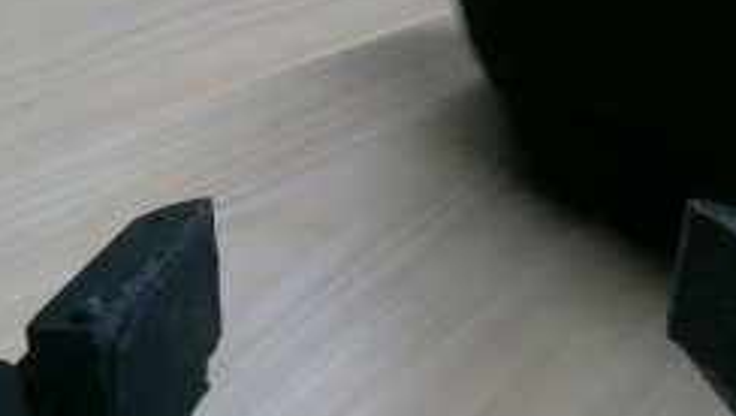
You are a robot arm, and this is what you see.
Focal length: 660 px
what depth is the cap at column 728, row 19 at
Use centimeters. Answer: 15.5
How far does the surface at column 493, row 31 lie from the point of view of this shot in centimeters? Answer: 20.5
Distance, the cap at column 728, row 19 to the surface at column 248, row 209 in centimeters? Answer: 14.6
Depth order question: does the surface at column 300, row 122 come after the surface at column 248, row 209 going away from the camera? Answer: yes
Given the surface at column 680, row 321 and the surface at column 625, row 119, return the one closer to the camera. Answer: surface at column 680, row 321
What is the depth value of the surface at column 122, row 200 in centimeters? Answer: 20.7
